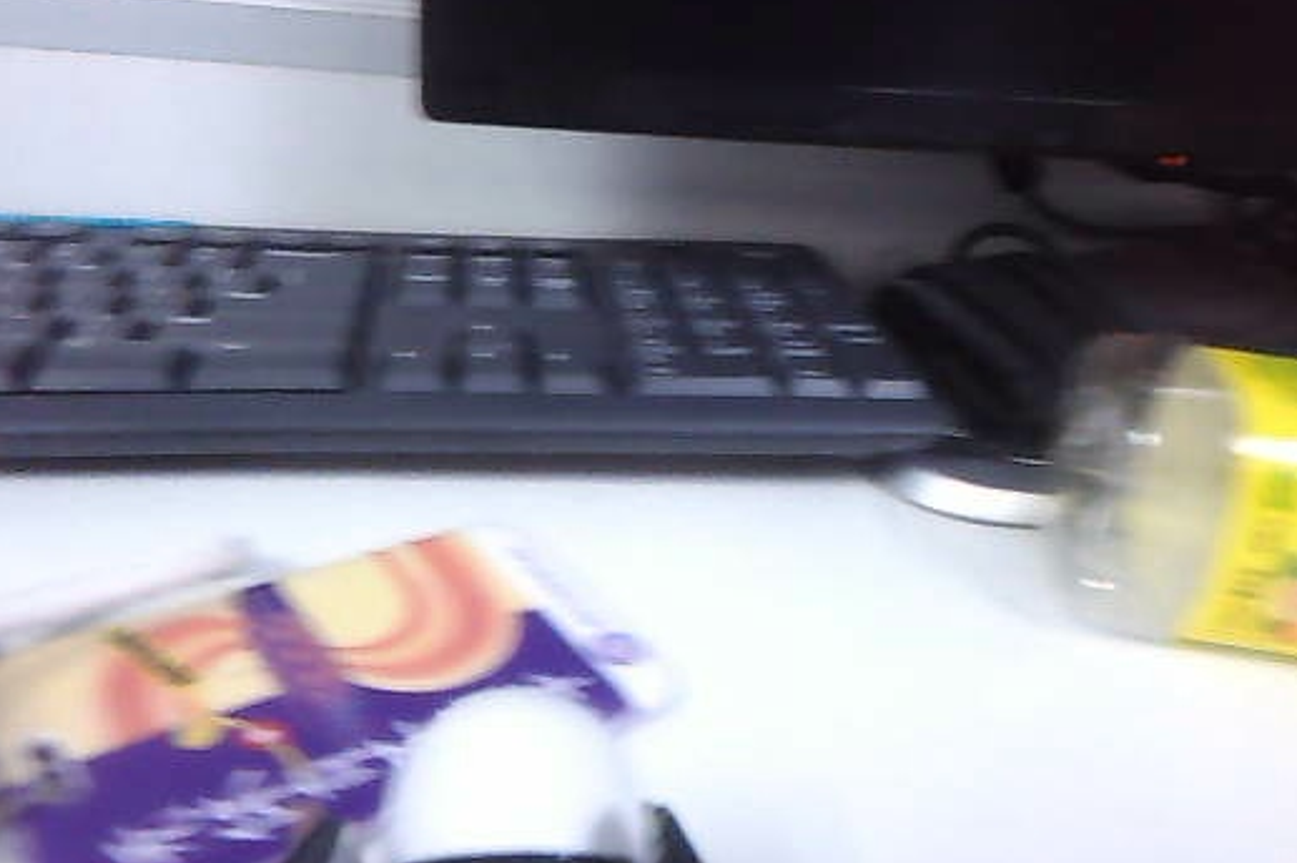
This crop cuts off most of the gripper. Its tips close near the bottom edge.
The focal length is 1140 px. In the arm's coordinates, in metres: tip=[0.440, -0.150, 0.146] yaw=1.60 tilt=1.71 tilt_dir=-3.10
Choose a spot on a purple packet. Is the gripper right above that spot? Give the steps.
Purple packet: pixel (294, 726)
Where the gripper would land: (501, 845)
Gap right in the picture ≈ -0.039 m
Gap up in the picture ≈ 0.085 m
Picture right, in the arm's axes = (cos(yaw), sin(yaw)) = (cos(1.60), sin(1.60)) = (-0.029, 1.000)
Picture up, in the arm's axes = (-sin(yaw), cos(yaw)) = (-1.000, -0.029)
Move = gap right · picture right + gap up · picture up = -0.039 · (-0.029, 1.000) + 0.085 · (-1.000, -0.029) = (-0.084, -0.041) m
New position = tip + move = (0.440, -0.150) + (-0.084, -0.041) = (0.356, -0.191) m
Distance to move = √((-0.084)² + (-0.041)²) = 0.093 m
Lined up (within 0.02 m)? 0.093 ≥ 0.02, so no
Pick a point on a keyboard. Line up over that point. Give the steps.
Keyboard: pixel (294, 312)
Where the gripper would land: (501, 845)
Gap right in the picture ≈ -0.074 m
Gap up in the picture ≈ 0.218 m
Picture right, in the arm's axes = (cos(yaw), sin(yaw)) = (cos(1.60), sin(1.60)) = (-0.029, 1.000)
Picture up, in the arm's axes = (-sin(yaw), cos(yaw)) = (-1.000, -0.029)
Move = gap right · picture right + gap up · picture up = -0.074 · (-0.029, 1.000) + 0.218 · (-1.000, -0.029) = (-0.216, -0.080) m
New position = tip + move = (0.440, -0.150) + (-0.216, -0.080) = (0.224, -0.230) m
Distance to move = √((-0.216)² + (-0.080)²) = 0.230 m
Lined up before moving (within 0.02 m)? 0.230 ≥ 0.02, so no
